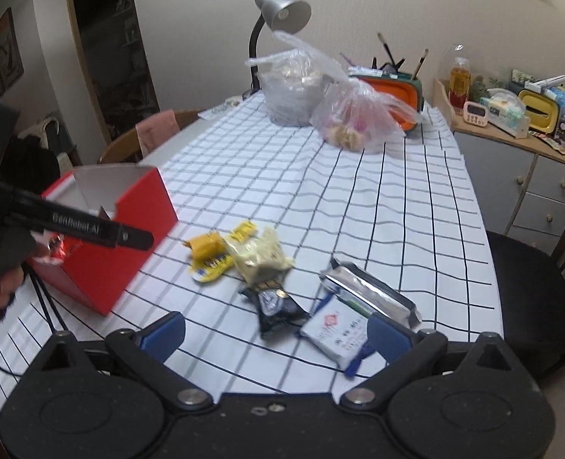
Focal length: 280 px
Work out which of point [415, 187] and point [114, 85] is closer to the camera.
point [415, 187]
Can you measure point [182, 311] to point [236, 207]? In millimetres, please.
208 mm
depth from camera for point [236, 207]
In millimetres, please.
471 mm
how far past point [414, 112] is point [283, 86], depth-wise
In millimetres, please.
128 mm
